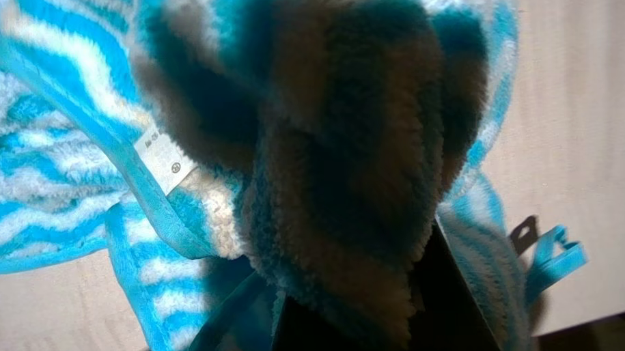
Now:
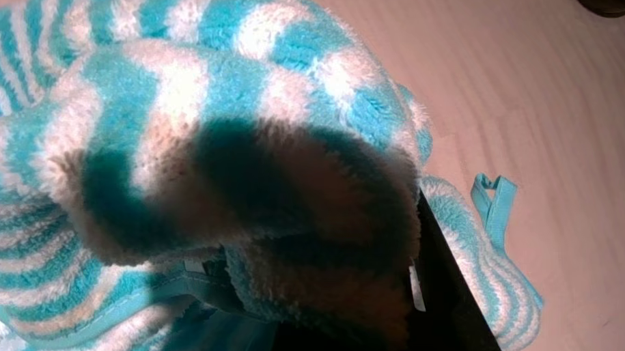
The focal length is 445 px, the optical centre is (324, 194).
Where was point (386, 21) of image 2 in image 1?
out of view
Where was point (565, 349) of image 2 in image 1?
out of view
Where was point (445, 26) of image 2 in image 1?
out of view
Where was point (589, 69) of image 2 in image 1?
out of view
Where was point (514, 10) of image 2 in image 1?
out of view
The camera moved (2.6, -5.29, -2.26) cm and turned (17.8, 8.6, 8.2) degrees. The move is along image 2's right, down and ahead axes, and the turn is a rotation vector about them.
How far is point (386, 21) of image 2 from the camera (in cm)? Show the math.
Match in image 1: out of view, so can't triangulate
Depth ≈ 29.1 cm
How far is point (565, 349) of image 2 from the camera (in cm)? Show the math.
Match in image 1: out of view, so can't triangulate
Depth ≈ 28.9 cm
